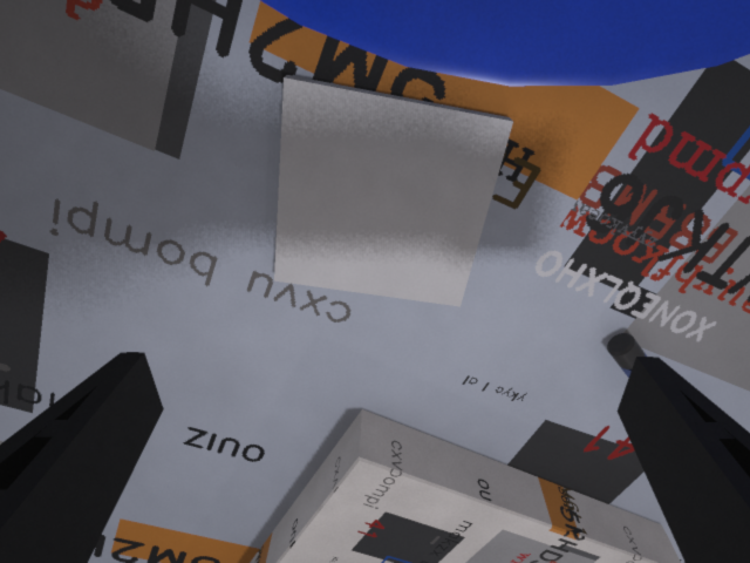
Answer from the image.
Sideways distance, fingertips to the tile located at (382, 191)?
left by 0.4 centimetres
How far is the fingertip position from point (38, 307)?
around 13.6 centimetres
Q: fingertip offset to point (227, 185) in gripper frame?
left by 4.9 centimetres, up by 1.9 centimetres and forward by 6.2 centimetres
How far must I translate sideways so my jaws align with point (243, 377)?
left by 5.8 centimetres
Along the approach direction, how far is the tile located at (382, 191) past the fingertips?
around 5.8 centimetres
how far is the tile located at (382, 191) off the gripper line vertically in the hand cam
up by 1.9 centimetres
